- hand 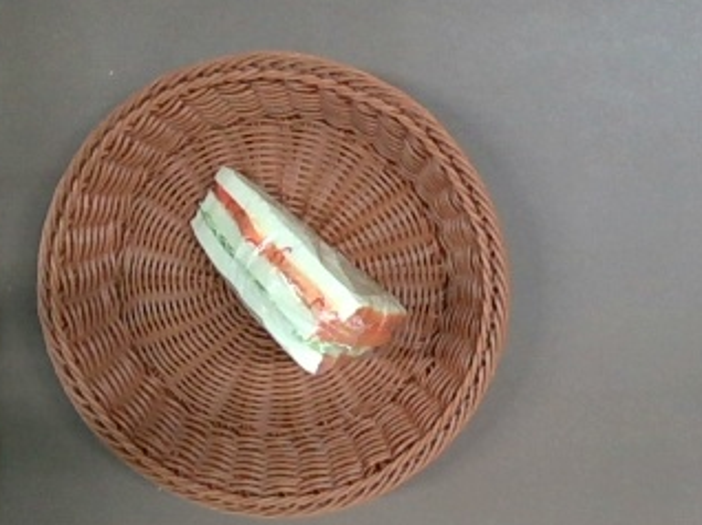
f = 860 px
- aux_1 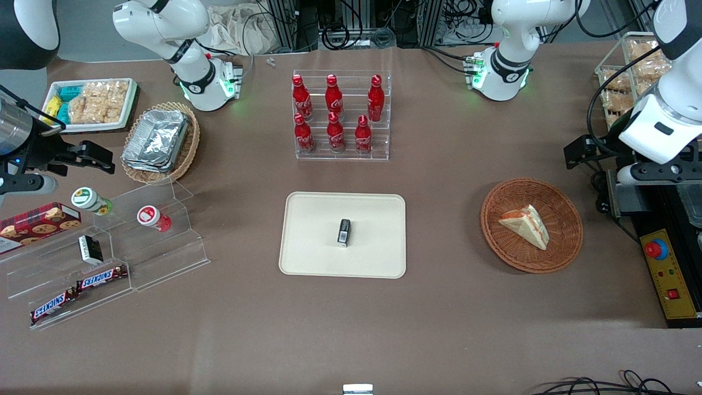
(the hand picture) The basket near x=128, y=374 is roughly 0.289 m across.
